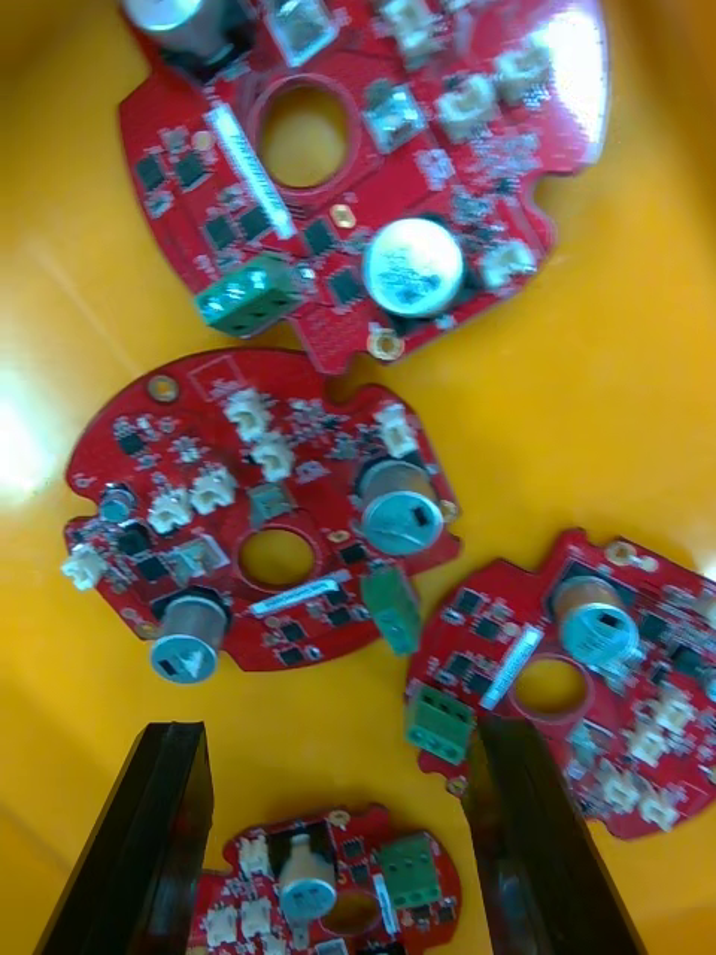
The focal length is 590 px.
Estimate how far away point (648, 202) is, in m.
0.121
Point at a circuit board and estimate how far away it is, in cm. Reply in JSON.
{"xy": [463, 121], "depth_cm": 9.8}
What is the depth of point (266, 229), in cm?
11.6
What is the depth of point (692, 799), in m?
0.155
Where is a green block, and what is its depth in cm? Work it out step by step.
Position in the image: (446, 727)
Edge pixels: (426, 751), (453, 697)
Apparent size = √((453 - 426)² + (751 - 697)²) = 60 px
Actual size ≈ 1.6 cm
Depth = focal length · actual size / apparent size = 590 · 1.6 / 60 = 15.7 cm
